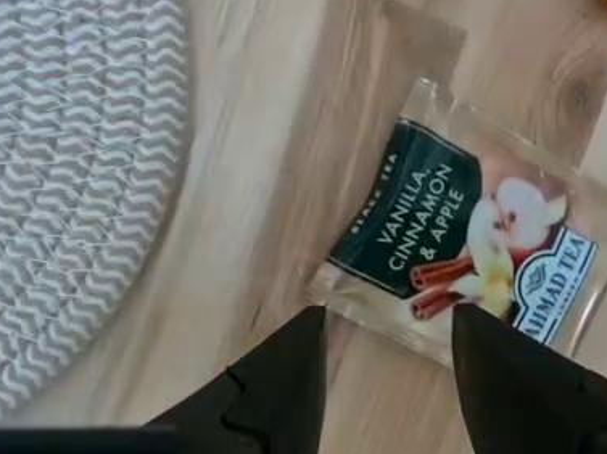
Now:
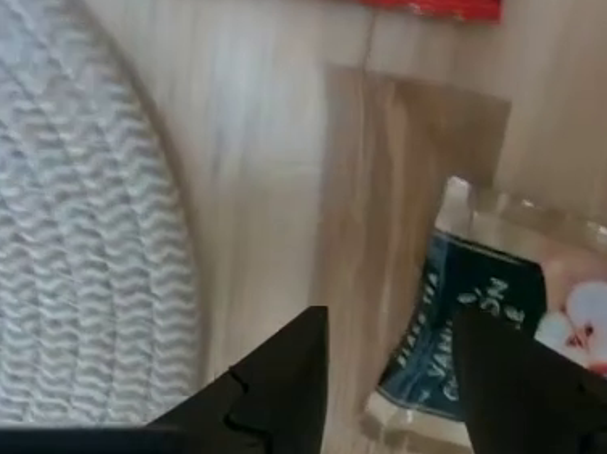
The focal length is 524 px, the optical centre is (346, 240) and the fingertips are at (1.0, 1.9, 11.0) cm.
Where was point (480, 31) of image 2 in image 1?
out of view
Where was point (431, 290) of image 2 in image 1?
[389, 168]
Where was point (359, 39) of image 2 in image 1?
out of view
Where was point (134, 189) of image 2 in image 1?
[151, 25]
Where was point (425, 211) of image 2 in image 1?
[393, 103]
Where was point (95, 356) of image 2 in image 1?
[66, 178]
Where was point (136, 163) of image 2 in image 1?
[159, 4]
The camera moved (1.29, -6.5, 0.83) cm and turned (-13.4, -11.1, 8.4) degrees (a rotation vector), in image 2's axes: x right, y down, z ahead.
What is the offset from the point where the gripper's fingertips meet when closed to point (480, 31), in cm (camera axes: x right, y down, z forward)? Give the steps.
Match in image 1: out of view, so can't triangulate
Depth ≈ 10.6 cm
Right of the camera = (x - centre x) * depth / focal length = (480 - 346) * 10.6 / 524 = 2.7 cm
Down from the camera = (y - centre y) * depth / focal length = (31 - 240) * 10.6 / 524 = -4.2 cm
From the fingertips = (right, down, depth) - fingertips = (2.7, -4.2, 10.6) - (1.0, 1.9, 11.0) = (1.7, -6.1, -0.4) cm
Between the fingers? no
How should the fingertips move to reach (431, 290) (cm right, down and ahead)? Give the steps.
Match in image 1: (389, 168)
Lens distortion: small
Corrected for the turn = (389, 168) rotated by (13.4, 11.1, -8.4) degrees = (479, 17)
Disparity in y = 17 - 290 = -273 px
Pixels from centre = 17 - 240 = -223 px
Depth = (focal length * move down - pixels from centre * move ahead) / disparity = (524 * (-6.5) - (-223) * 0.83) / (-273) = (-3406 - (-185.09)) / (-273) = -3220.91 / (-273) = 11.8 cm
Right of the camera = (x - centre x) * depth / focal length = (431 - 346) * 11.8 / 524 = 1.9 cm
Down from the camera = (y - centre y) * depth / focal length = (290 - 240) * 11.8 / 524 = 1.1 cm
From the fingertips = (right, down, depth) - fingertips = (1.9, 1.1, 11.8) - (1.0, 1.9, 11.0) = (0.9, -0.8, 0.8) cm
Between the fingers? maybe
